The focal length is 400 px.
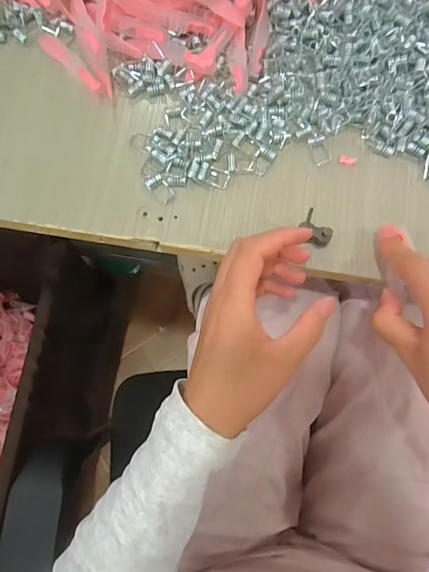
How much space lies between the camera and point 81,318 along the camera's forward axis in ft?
2.40

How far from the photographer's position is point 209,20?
1.044 ft

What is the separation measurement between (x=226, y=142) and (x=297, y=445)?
0.27m

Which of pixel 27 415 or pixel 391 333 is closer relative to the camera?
pixel 391 333

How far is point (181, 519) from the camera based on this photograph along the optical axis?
0.807 feet

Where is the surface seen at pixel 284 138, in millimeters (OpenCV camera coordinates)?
(53, -112, 302)

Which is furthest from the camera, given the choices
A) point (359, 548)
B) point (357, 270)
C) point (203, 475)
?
point (359, 548)

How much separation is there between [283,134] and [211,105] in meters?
0.06

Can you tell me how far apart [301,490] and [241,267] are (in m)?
0.31

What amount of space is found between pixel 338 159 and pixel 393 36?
4.28 inches

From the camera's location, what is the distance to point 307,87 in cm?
30.9

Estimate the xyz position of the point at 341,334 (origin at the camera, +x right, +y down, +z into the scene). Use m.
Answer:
(0.114, 0.043, 0.356)

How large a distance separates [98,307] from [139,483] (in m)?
0.59

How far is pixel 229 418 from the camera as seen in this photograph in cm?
22.3

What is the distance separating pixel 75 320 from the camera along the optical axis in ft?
2.33

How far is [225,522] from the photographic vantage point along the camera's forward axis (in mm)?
350

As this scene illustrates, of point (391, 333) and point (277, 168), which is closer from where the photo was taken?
point (391, 333)

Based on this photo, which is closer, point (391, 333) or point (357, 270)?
point (391, 333)

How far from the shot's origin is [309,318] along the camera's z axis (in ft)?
0.77

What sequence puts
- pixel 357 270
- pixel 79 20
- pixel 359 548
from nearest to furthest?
pixel 357 270 → pixel 79 20 → pixel 359 548

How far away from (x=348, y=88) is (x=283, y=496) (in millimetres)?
360

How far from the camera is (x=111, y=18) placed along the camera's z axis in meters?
0.31

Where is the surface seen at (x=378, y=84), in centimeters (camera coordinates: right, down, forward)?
(12.5, -15.4, 30.4)
